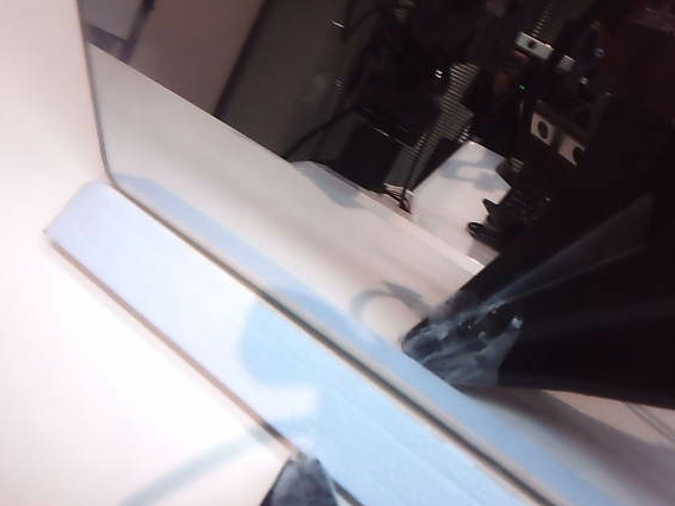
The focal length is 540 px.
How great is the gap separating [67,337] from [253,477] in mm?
52

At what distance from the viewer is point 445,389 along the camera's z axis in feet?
0.337

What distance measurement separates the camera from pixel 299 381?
0.104 meters

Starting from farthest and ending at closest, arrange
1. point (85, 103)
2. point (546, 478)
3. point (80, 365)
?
point (85, 103)
point (80, 365)
point (546, 478)

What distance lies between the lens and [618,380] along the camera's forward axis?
0.294 feet

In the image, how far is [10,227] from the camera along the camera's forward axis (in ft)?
0.432

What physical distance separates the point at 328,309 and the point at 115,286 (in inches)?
1.86

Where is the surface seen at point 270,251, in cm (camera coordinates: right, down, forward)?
(-1.5, 0.0, 12.1)

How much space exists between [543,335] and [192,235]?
0.251ft

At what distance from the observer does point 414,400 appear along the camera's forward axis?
0.334 feet

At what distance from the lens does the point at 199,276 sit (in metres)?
0.115

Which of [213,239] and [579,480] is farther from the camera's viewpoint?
[213,239]

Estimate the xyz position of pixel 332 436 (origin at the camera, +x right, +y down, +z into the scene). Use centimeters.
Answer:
(-0.1, 3.4, 9.9)

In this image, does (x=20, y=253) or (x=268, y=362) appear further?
(x=20, y=253)

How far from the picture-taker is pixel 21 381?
118 mm

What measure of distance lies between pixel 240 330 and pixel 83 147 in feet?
0.213

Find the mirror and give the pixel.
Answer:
(261,253)

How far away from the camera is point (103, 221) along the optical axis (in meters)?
0.124
